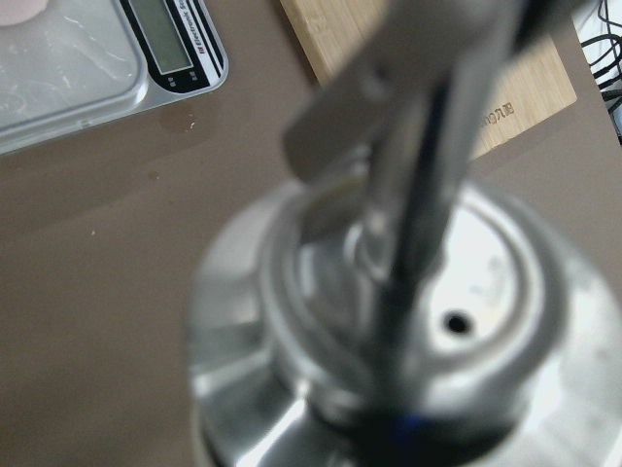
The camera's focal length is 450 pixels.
- 3D dist the point at <538, 89> to the point at <174, 17>: 0.316 m
- depth reading for the point at <538, 89>: 0.404 m
- estimated depth of the point at <486, 148>: 0.376 m
- the point at <174, 17> range from camera: 0.280 m
- the point at <39, 183> distance from the point at <319, 404>: 0.240 m
